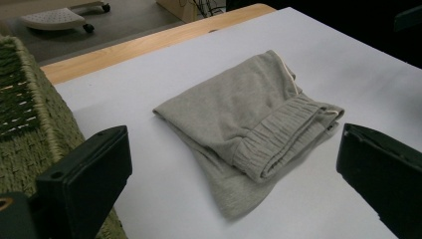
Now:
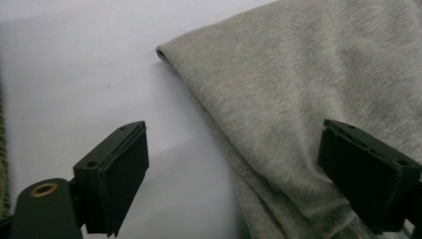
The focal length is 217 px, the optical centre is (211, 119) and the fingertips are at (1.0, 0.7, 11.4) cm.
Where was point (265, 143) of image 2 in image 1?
[202, 133]
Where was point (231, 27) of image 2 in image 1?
[184, 96]
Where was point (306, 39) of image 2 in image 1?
[216, 96]
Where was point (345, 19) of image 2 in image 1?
[232, 85]
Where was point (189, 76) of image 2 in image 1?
[169, 117]
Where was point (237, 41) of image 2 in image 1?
[187, 101]
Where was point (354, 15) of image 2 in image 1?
[235, 83]
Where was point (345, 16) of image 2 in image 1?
[232, 84]
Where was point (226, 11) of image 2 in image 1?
[181, 89]
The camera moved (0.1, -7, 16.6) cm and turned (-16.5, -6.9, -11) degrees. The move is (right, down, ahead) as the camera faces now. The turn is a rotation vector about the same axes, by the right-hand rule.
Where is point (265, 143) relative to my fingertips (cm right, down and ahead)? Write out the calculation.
In image 1: (202, 133)
Lens distortion: small
Without the rotation = (202, 133) rotated by (16.5, 6.9, 11) degrees = (232, 70)
Parallax in y = 70 − 143 = -73 px
Pixels from centre = 70 − 119 = -49 px
Depth = (focal length × move down − pixels from centre × move ahead) ÷ parallax = (217 × (-7) − (-49) × 16.6) ÷ (-73) = (-1519 − (-813.4)) ÷ (-73) = -705.6 ÷ (-73) = 9.7 cm
Right of the camera = (x − centre x) × depth ÷ focal length = (265 − 211) × 9.7 ÷ 217 = 2.4 cm
Down from the camera = (y − centre y) × depth ÷ focal length = (143 − 119) × 9.7 ÷ 217 = 1.1 cm
From the fingertips = (right, down, depth) − fingertips = (2.4, 1.1, 9.7) − (1.0, 0.7, 11.4) = (1.4, 0.4, -1.7) cm
Would the fingertips close on that exact spot? yes
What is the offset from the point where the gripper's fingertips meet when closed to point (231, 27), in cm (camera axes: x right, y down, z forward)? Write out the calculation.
In image 1: (184, 96)
Lens distortion: small
Without the rotation = (184, 96) rotated by (16.5, 6.9, 11) degrees = (221, 27)
Parallax in x = 221 − 231 = -10 px
Pixels from centre = 221 − 211 = 10 px
Depth = (focal length × move right − pixels from centre × move ahead) ÷ parallax = (217 × 0.1 − 10 × 16.6) ÷ (-10) = (21.7 − 166) ÷ (-10) = -144.3 ÷ (-10) = 14.4 cm
Right of the camera = (x − centre x) × depth ÷ focal length = (231 − 211) × 14.4 ÷ 217 = 1.3 cm
Down from the camera = (y − centre y) × depth ÷ focal length = (27 − 119) × 14.4 ÷ 217 = -6.1 cm
From the fingertips = (right, down, depth) − fingertips = (1.3, -6.1, 14.4) − (1.0, 0.7, 11.4) = (0.3, -6.8, 3.0) cm
Would the fingertips close on that exact spot? no
